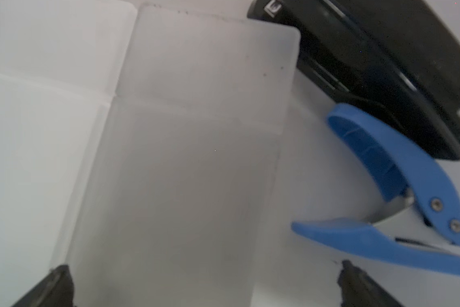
how far till the fingertips are even with the black stapler located at x=378, y=32
Options: 1.6 cm | 2.4 cm | 5.2 cm | 3.5 cm
3.5 cm

Figure out whether the black stapler located at x=378, y=32 lies left or right of the hand.
Options: right | left
right

vertical gripper-frame offset to the black stapler located at x=378, y=32?
Options: up: 7.3 cm | down: 7.3 cm
up: 7.3 cm

